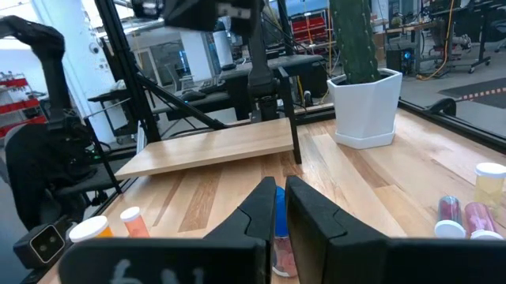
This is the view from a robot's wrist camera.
(1) Suppose the image were accidentally flipped left-to-right. On which side of centre would the small bottle located at (130, 216) then be, right or left?
Solution: right
(2) Would shoving the cap located at (88, 229) rightward bring it closer to the middle of the picture?
Solution: yes
(3) From the wrist camera's view, on which side of the gripper, right or left, could another object sit while sharing the small bottle located at (130, 216)'s side?
Solution: left
